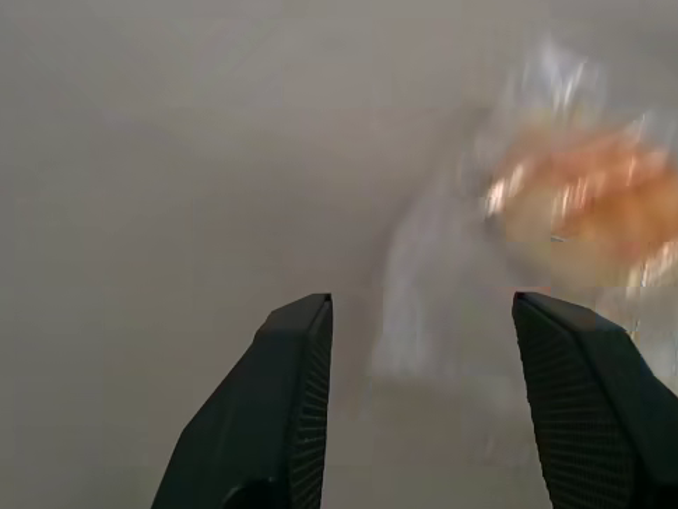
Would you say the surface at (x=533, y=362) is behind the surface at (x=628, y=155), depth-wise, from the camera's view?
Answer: No
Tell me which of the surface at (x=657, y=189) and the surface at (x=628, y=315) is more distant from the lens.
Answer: The surface at (x=657, y=189)
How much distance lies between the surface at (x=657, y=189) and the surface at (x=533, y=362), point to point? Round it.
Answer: Around 9 inches
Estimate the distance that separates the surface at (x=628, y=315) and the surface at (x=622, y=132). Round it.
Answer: Around 5 inches
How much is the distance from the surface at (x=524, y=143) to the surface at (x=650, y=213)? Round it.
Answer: Around 3 inches
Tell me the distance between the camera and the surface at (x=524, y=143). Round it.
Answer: Around 11 inches
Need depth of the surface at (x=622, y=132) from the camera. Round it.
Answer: Around 11 inches
